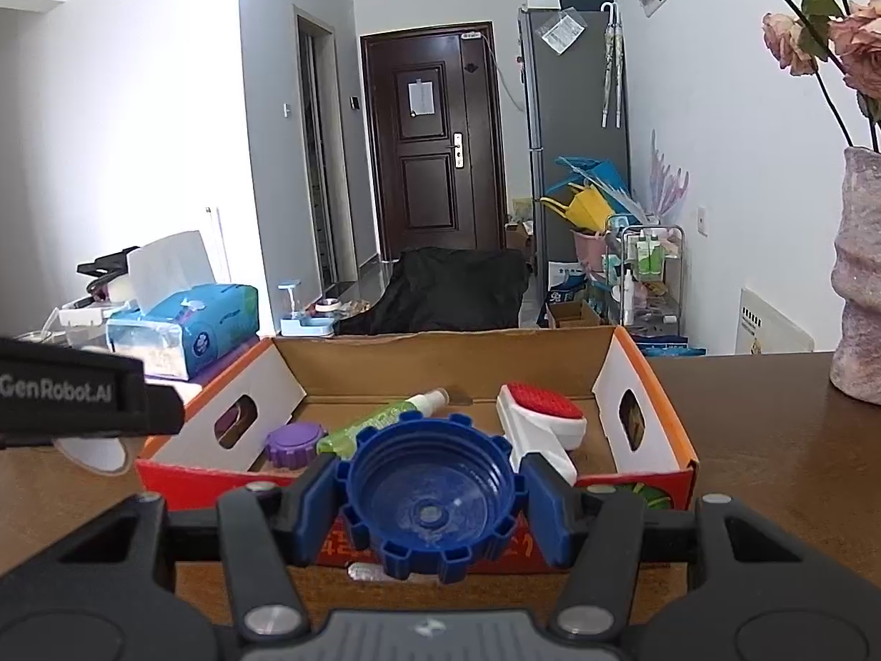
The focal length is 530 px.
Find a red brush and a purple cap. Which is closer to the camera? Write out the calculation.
Red brush: pixel (543, 401), depth ~ 35.5 cm
Purple cap: pixel (289, 443), depth ~ 40.8 cm
Compare the depths: 35.5 < 40.8
Closer to the camera: red brush
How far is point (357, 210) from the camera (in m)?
4.250
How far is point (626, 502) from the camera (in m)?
0.093
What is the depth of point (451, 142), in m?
4.469
